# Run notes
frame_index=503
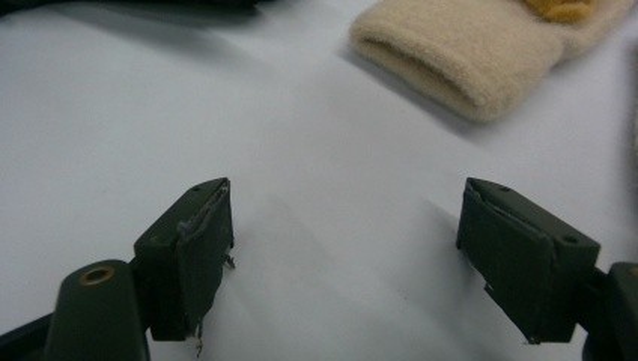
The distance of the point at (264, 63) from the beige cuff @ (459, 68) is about 82 millimetres.
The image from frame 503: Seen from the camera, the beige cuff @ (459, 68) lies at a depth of 116 millimetres.
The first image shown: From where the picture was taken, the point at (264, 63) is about 147 millimetres away.
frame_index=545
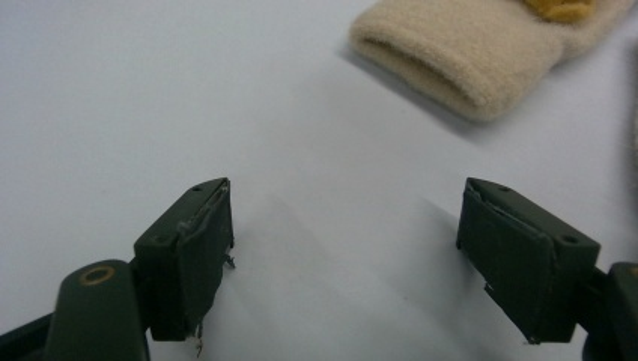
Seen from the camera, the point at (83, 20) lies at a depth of 165 millimetres.
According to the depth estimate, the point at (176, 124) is 132 millimetres from the camera.
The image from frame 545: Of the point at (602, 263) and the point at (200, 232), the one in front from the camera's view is the point at (200, 232).
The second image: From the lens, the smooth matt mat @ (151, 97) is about 139 millimetres away.
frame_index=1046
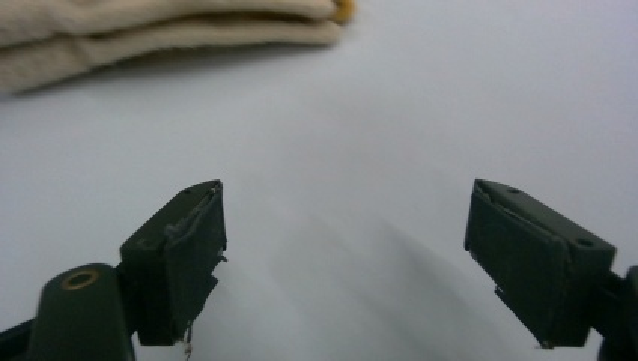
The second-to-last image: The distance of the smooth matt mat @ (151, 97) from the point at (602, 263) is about 177 millimetres.
